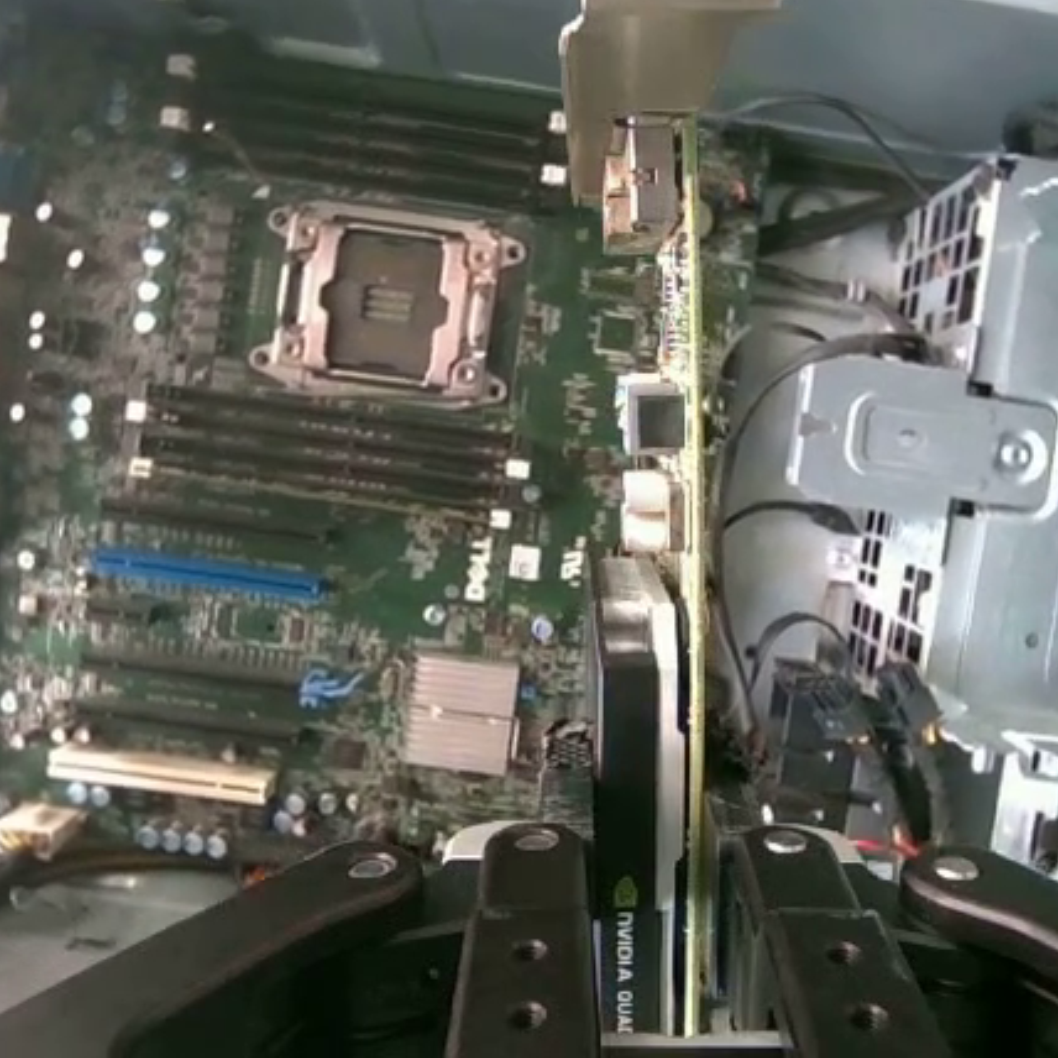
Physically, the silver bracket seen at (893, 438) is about 0.086 m in length.
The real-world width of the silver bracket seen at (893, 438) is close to 0.048 m.
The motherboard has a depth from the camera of 0.384 m.
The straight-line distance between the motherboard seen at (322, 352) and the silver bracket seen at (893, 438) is 0.219 m.
